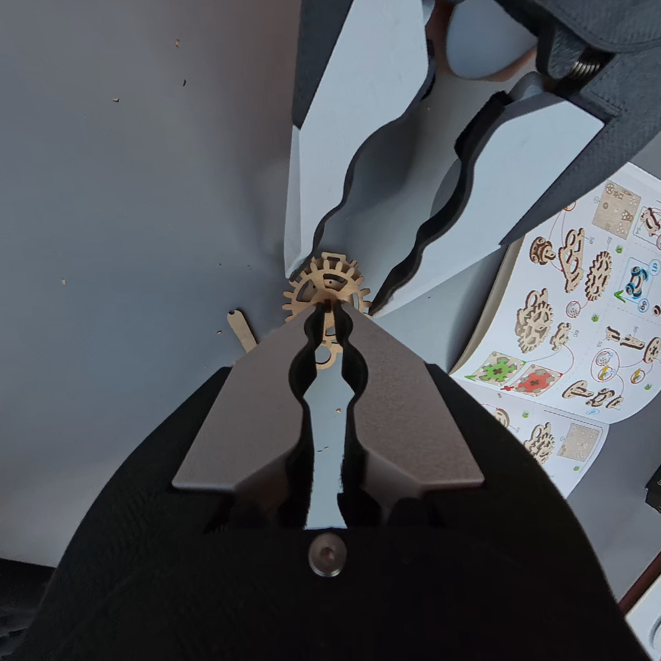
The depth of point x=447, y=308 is 8 in.
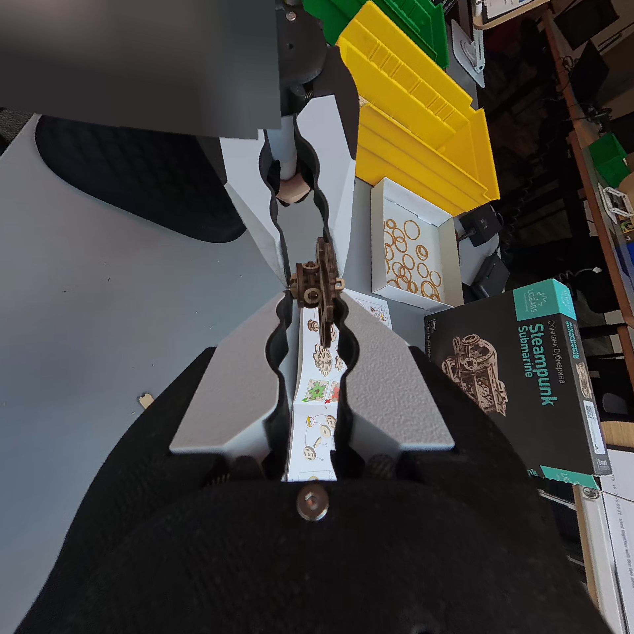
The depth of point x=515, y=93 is 93 in.
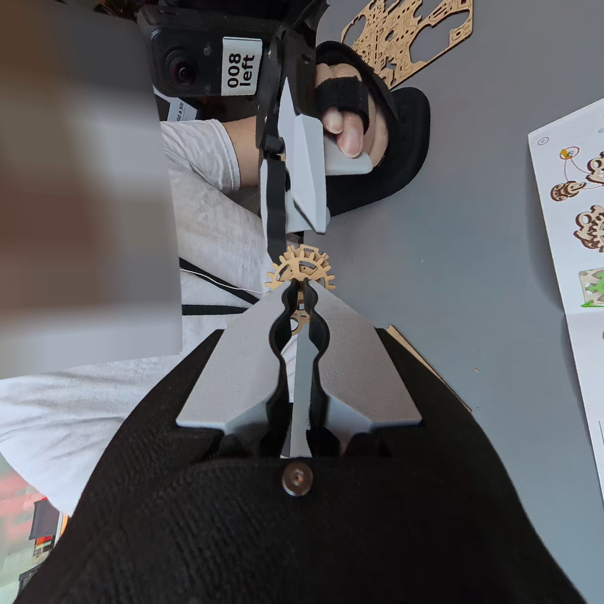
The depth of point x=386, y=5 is 14 in.
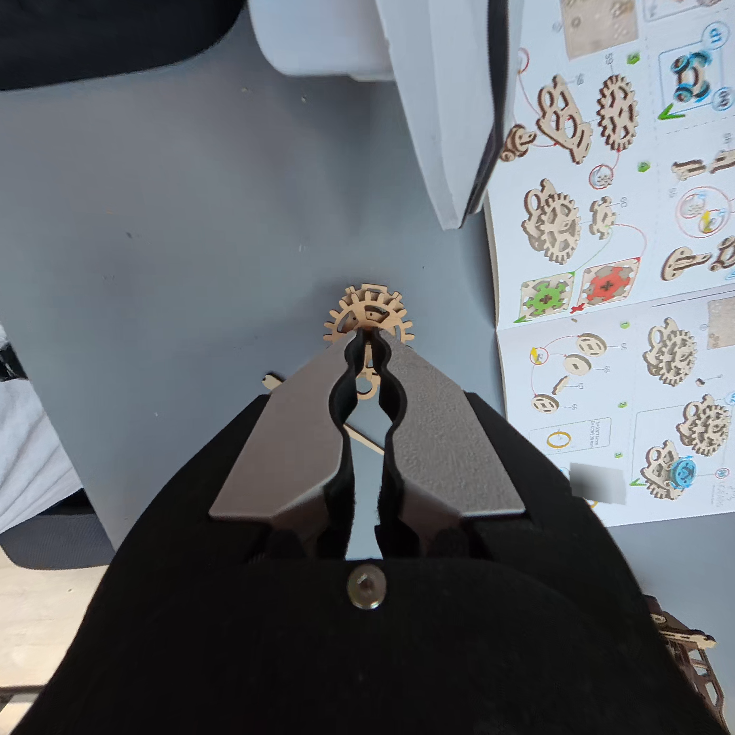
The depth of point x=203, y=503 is 3 in.
